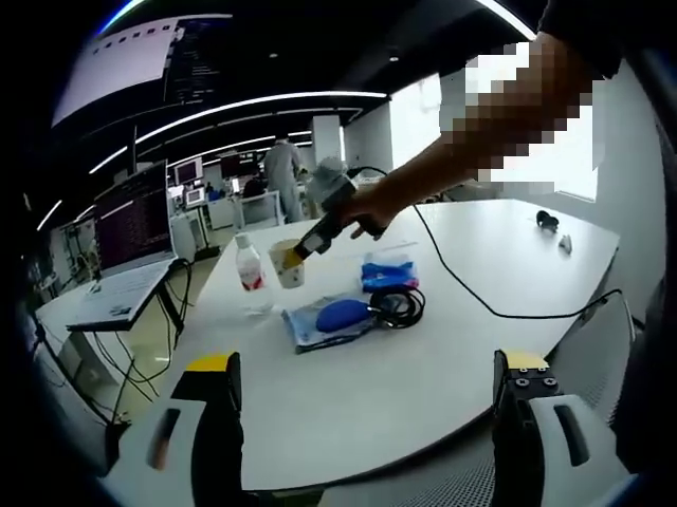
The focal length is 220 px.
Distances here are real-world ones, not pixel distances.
The distance of pixel (263, 209) from pixel (340, 108) is about 4.2 m.
Measured from the camera, pixel (193, 127) is 3.4 m away.
The vector from pixel (462, 200) to pixel (193, 127) has a length of 5.8 m.
The distance from the camera to pixel (272, 95) is 3.0 m.
